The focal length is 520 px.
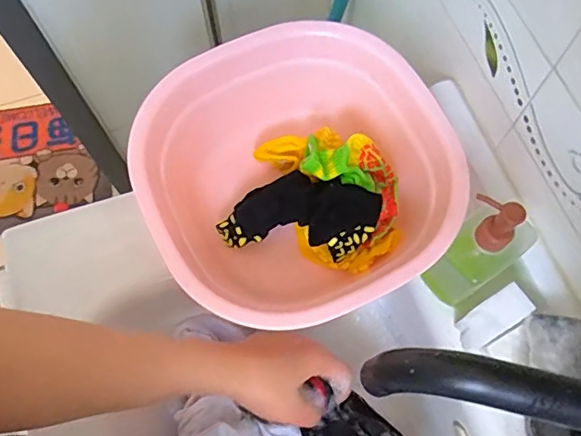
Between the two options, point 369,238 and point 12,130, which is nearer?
point 369,238

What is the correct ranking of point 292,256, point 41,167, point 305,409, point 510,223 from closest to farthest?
1. point 510,223
2. point 305,409
3. point 292,256
4. point 41,167

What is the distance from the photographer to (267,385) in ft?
1.379

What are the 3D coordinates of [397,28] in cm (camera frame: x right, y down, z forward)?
(15.9, -28.1, 77.2)

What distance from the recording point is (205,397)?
1.617 ft

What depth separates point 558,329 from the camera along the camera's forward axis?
44.3 cm

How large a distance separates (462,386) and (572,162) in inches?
10.42

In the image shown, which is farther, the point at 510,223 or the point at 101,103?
the point at 101,103

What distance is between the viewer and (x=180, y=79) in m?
0.488

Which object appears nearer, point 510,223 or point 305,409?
point 510,223

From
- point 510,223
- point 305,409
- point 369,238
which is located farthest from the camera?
point 369,238

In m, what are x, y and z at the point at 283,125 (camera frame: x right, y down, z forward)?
(-0.007, -0.102, 0.578)

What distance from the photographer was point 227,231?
19.74 inches

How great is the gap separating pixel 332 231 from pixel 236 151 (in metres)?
0.152

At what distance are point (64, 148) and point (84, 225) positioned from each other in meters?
1.078

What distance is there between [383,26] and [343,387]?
0.551 meters

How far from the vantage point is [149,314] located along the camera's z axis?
0.533m

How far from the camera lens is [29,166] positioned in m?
1.480

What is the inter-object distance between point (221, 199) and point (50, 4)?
0.447 meters

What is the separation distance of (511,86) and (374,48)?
134 mm

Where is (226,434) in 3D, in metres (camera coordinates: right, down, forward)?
(-0.057, 0.193, 0.462)

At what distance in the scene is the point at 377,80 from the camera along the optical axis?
53.5cm

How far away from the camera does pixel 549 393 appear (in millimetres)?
239
